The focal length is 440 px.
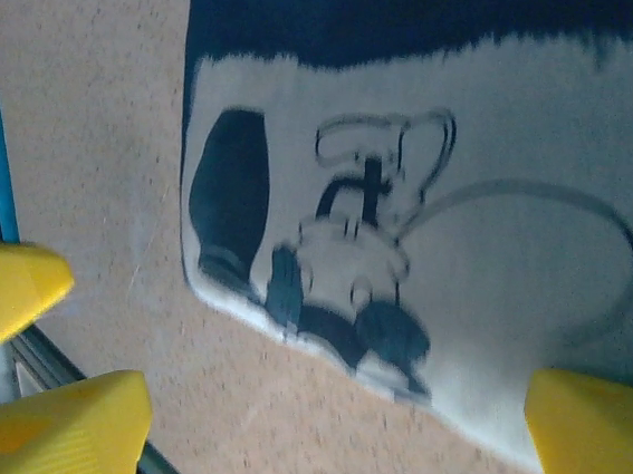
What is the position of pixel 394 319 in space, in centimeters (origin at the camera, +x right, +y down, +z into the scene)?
(2.1, 2.3, 11.9)

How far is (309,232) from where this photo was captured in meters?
0.139

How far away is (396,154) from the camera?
4.71 inches

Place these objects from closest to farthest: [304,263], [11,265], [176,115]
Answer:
1. [304,263]
2. [11,265]
3. [176,115]

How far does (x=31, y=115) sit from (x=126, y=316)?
216 mm

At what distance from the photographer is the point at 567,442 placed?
0.078m

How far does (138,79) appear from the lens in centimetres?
28.0

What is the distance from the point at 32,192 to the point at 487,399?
489 mm

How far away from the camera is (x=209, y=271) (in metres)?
0.190

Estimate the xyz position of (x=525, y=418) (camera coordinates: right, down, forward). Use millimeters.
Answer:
(46, 40, 95)

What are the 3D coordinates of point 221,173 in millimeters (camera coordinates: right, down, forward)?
(-38, -25, 176)

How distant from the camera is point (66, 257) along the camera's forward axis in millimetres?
429

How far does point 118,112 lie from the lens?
30.5 centimetres

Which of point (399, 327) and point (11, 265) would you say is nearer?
point (399, 327)

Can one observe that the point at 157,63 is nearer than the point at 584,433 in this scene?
No

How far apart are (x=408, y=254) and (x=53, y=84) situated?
377 mm

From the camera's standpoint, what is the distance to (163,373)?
343mm

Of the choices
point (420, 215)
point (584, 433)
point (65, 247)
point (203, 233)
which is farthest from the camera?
point (65, 247)

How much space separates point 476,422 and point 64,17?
383 mm

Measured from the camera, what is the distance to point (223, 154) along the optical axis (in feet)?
0.573

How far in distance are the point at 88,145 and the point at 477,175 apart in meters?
0.331

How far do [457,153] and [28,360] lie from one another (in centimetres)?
67.4

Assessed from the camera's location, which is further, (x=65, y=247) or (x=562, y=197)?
(x=65, y=247)
